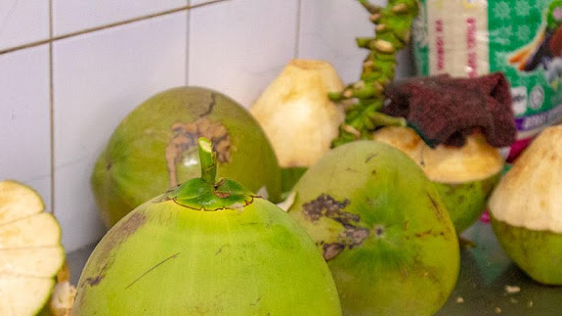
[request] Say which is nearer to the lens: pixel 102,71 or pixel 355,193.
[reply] pixel 355,193
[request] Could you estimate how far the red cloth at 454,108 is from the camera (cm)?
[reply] 158 cm
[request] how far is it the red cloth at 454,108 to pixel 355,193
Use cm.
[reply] 28 cm
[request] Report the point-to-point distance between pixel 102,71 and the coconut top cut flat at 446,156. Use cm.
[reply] 36 cm
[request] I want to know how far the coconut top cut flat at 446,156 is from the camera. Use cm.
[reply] 160 cm
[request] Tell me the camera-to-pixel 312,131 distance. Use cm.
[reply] 168 cm
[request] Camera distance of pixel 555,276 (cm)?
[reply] 158 cm
